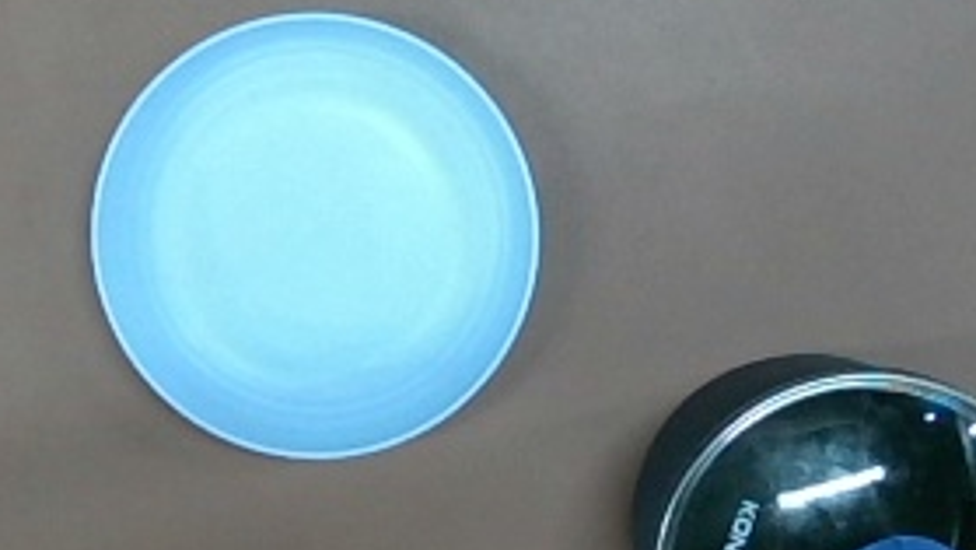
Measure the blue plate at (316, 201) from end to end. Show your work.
Actual size ~ 20.0 cm
Edges: (92, 236), (536, 236)
Size in pixels = 536 - 92 = 444 px
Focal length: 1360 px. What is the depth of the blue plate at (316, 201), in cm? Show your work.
Distance from the camera = focal length * actual size / size in pixels = 1360 * 20.0 / 444 = 61.3 cm
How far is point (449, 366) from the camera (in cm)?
62.7
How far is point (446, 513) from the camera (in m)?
0.640
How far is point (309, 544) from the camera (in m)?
0.642
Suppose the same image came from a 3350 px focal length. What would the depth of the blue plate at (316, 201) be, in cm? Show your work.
Distance from the camera = focal length * actual size / size in pixels = 3350 * 20.0 / 444 = 150.9 cm
